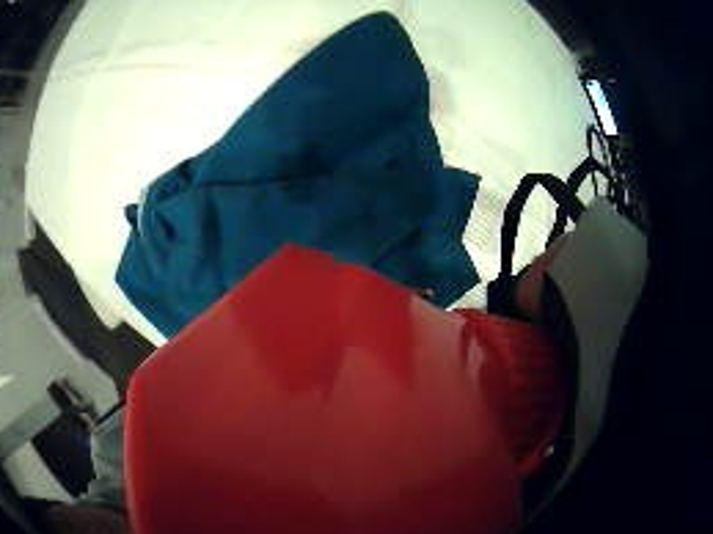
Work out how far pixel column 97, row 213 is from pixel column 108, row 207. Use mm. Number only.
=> 36
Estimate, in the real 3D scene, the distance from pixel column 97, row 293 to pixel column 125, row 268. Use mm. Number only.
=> 147
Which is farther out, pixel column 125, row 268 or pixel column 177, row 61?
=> pixel column 125, row 268
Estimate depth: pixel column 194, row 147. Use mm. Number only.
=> 147
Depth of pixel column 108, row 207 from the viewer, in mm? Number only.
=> 147
